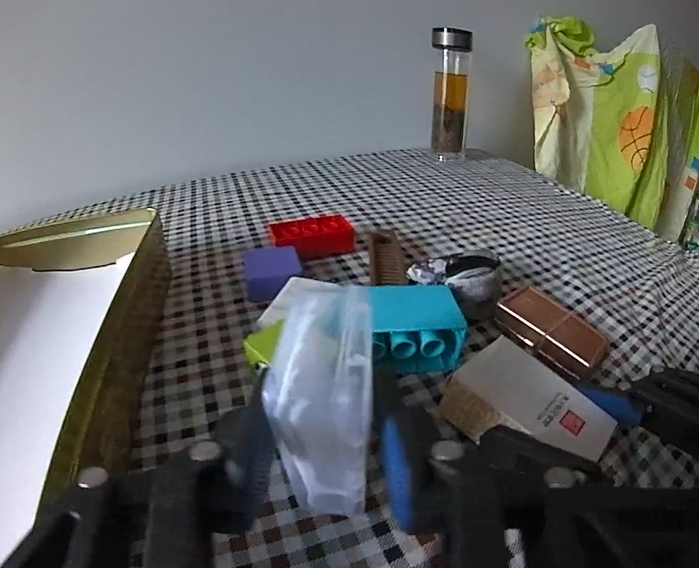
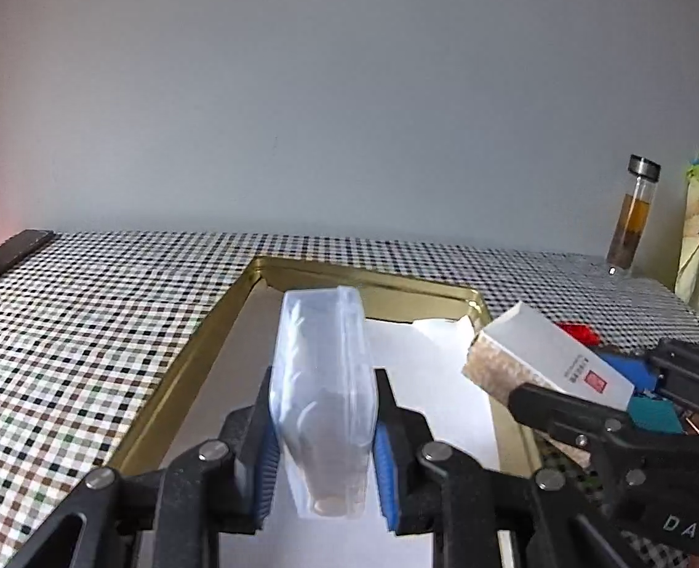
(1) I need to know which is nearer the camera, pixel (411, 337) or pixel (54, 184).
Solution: pixel (411, 337)
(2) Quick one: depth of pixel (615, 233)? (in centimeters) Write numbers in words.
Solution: fifty-five centimetres
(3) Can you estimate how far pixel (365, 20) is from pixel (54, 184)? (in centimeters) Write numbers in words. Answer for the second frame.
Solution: fifty-three centimetres
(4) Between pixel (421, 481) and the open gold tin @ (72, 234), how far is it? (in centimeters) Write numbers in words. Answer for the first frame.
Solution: thirty-one centimetres
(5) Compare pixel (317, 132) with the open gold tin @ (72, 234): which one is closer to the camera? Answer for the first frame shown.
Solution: the open gold tin @ (72, 234)
